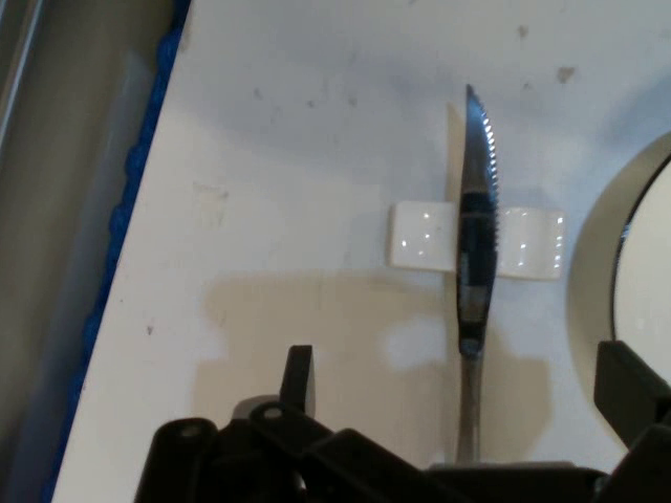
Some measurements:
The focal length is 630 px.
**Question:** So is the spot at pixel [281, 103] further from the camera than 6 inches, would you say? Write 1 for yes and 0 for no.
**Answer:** 1

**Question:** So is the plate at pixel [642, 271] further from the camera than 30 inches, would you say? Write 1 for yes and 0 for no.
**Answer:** 0

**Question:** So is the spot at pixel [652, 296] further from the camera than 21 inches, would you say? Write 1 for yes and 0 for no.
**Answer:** 0

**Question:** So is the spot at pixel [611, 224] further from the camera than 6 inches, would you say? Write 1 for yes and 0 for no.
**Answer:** 1

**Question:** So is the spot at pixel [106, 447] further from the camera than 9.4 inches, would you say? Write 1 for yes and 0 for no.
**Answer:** 1

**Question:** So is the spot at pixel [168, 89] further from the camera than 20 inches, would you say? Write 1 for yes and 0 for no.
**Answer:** 0

